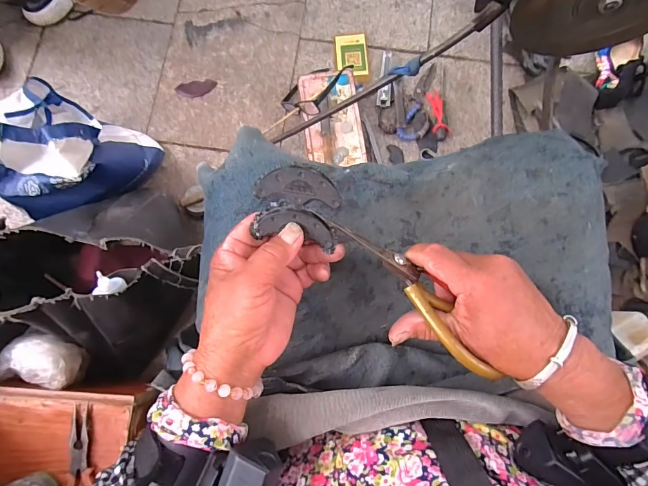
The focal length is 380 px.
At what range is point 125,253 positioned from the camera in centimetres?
64.7

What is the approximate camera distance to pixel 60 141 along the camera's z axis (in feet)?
1.786

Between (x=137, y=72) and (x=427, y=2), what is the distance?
25.45 inches

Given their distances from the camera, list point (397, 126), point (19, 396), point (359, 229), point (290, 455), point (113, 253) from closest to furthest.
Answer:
point (290, 455) < point (359, 229) < point (19, 396) < point (113, 253) < point (397, 126)

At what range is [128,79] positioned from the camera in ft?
2.624

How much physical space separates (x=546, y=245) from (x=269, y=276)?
0.242 m

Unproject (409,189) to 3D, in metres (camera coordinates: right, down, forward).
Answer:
(0.080, -0.050, 0.353)

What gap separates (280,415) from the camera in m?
0.299

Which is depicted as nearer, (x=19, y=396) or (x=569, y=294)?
(x=569, y=294)

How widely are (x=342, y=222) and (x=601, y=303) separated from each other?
9.19 inches

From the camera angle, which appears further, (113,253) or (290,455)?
(113,253)

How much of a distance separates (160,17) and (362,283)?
2.666ft

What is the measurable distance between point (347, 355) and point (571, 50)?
0.417m

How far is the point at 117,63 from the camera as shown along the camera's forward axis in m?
0.803

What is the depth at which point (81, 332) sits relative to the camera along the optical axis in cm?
55.9

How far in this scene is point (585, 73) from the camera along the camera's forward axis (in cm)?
77.9

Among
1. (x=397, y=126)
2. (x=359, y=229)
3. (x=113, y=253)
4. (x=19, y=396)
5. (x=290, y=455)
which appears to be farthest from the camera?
(x=397, y=126)

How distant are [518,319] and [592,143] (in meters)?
0.667

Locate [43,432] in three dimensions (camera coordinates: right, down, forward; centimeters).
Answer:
(-37.6, 25.4, 50.6)

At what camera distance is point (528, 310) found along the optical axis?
0.253m

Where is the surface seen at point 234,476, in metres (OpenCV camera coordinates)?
(-0.056, 0.147, 0.238)

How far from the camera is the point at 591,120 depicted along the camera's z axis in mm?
733

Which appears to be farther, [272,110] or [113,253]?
[272,110]
